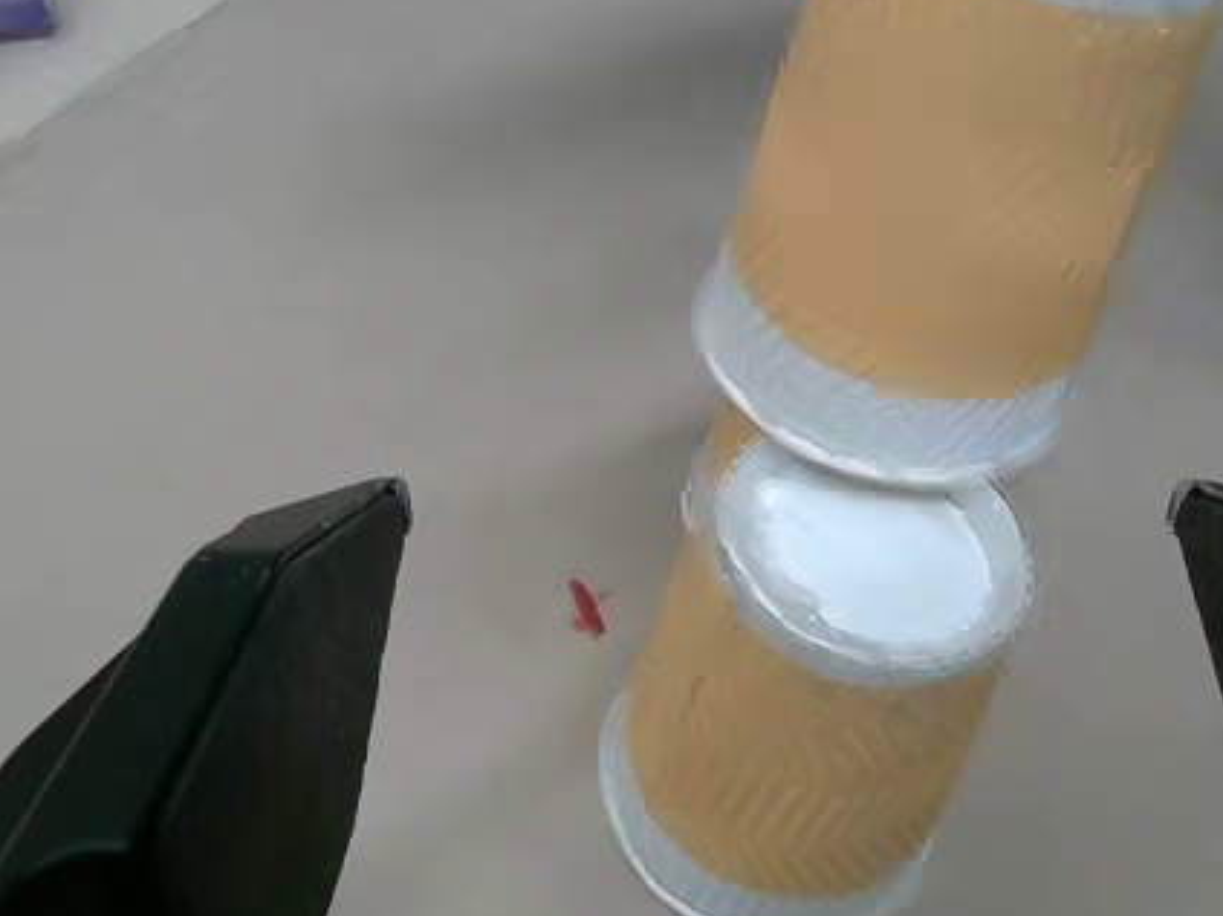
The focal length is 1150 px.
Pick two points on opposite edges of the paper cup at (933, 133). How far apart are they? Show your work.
Real span: about 5.4 cm
Edge pixels: (781, 81), (1140, 204)
Span in the image = sqrt((1140 - 781)^2 + (204 - 81)^2) = 379 px
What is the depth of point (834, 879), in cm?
20.1
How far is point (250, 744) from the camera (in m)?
0.069
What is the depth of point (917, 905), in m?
0.219
